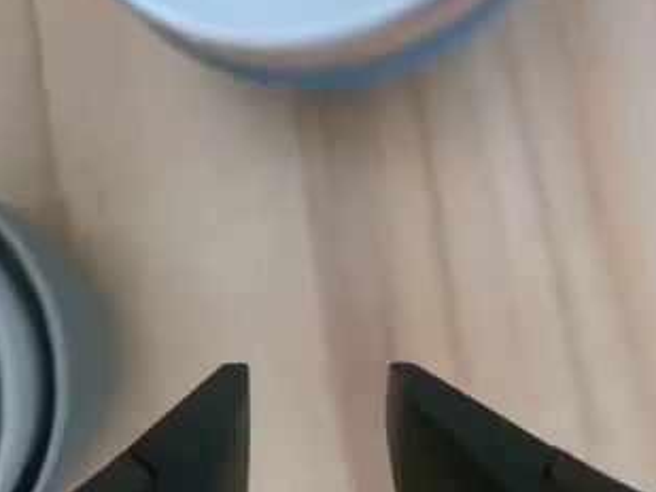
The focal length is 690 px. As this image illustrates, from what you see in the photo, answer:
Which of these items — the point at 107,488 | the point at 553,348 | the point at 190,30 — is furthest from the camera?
the point at 553,348

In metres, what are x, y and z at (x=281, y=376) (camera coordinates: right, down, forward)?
(-0.020, 0.054, 0.284)

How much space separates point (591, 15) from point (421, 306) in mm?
128

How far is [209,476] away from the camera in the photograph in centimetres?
6.6

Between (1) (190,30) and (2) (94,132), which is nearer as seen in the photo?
(1) (190,30)

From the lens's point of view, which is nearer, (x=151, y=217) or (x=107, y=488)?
(x=107, y=488)

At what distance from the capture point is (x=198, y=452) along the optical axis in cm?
7.2

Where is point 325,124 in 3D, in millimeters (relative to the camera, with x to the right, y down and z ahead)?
(-2, -50, 290)

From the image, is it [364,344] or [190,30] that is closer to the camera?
[190,30]

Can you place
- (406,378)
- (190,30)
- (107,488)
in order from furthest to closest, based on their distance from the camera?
(190,30) → (406,378) → (107,488)

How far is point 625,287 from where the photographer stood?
0.27 metres

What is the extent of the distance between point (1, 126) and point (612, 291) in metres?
0.28

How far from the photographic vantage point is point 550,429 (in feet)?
0.87

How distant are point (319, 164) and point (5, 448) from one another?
16.1 cm

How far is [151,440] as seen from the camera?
0.07 m

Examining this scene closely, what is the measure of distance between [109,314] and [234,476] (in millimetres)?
234

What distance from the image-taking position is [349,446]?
0.28m

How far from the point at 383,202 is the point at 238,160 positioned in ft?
0.21

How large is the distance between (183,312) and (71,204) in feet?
0.24

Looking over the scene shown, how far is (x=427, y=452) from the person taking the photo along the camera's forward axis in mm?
88

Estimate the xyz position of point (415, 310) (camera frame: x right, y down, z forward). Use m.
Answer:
(0.034, 0.026, 0.277)

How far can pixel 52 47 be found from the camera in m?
0.32

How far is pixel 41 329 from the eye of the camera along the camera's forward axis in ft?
0.76
